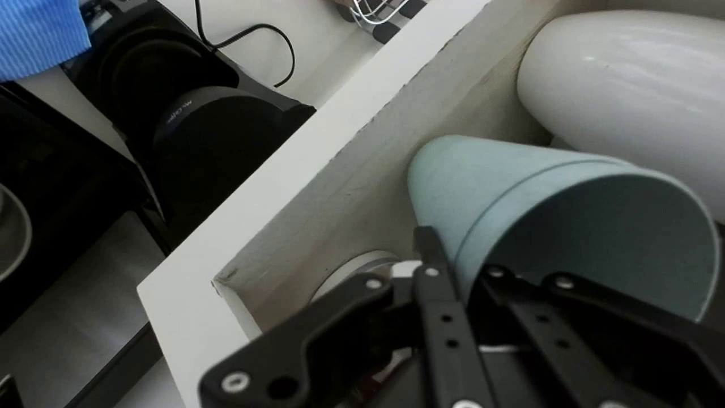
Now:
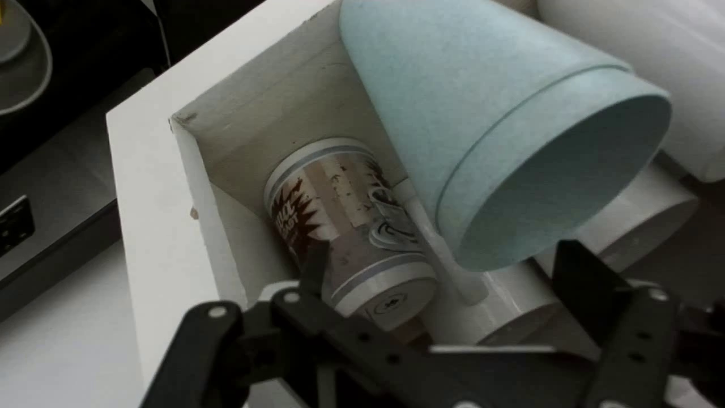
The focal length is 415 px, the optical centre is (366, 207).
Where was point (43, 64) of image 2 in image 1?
[21, 232]
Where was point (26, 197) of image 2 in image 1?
[10, 376]
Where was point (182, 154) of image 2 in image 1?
[236, 318]
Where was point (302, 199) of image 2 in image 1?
hidden
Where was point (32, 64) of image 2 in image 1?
[8, 232]
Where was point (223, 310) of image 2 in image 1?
on the gripper
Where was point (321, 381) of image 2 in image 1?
on the gripper
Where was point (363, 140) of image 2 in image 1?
[388, 248]
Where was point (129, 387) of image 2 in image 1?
out of view
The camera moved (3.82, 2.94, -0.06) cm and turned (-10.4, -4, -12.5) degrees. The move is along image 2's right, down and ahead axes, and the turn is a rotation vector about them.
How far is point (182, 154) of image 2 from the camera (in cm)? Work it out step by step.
Match in image 1: (236, 318)
Lens distortion: small
Corrected for the turn = (236, 318) rotated by (10.4, 4, 12.5) degrees = (258, 213)
Parallax in x = 258 - 182 = 76 px
Pixels from centre = 258 - 366 = -108 px
Depth = (focal length * move right - pixels from centre * move ahead) / parallax = (415 * 3.82 - (-108) * (-0.06)) / 76 = (1585.3 - 6.48) / 76 = 1578.82 / 76 = 20.8 cm
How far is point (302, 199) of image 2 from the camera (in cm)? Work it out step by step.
Match in image 1: hidden, so can't triangulate
Depth ≈ 26.3 cm
